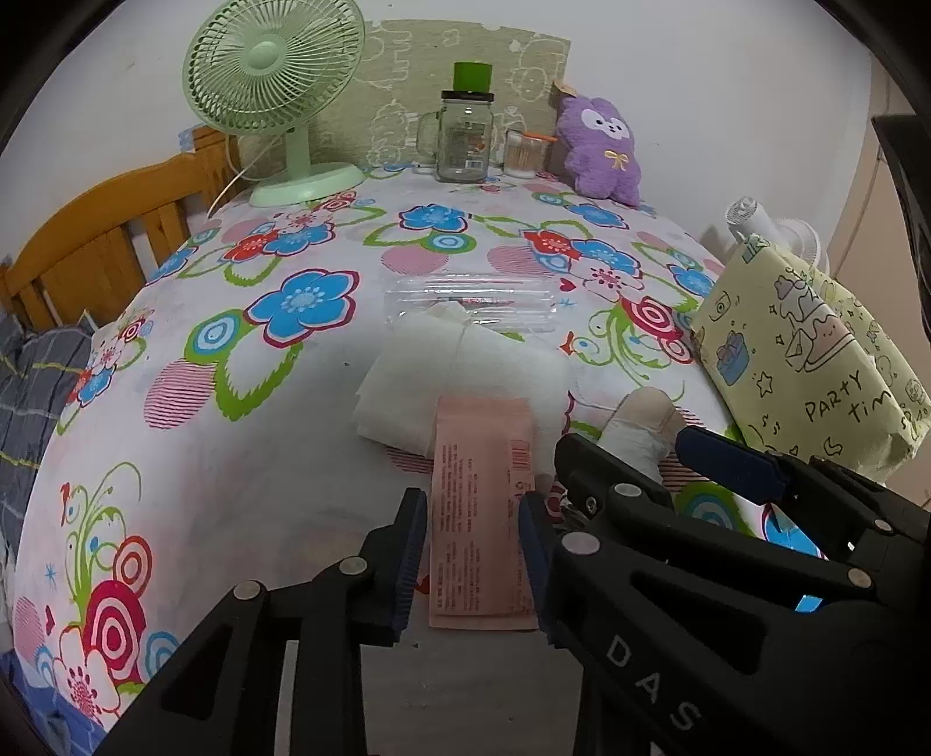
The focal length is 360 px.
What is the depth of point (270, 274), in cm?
24.3
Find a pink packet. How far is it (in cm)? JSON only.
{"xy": [480, 589], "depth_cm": 10.8}
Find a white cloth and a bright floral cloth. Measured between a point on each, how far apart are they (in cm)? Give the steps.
White cloth: pixel (431, 355), depth ~ 15.6 cm
Bright floral cloth: pixel (205, 460), depth ~ 13.7 cm
Offset in the image plane ~ 12.1 cm
Depth offset = 15.6 - 13.7 = 1.9 cm
Distance = sqrt(offset in the image plane**2 + depth offset**2) = sqrt(12.1**2 + 1.9**2) = 12.2 cm
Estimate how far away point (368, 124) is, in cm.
43.5
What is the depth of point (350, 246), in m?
0.277
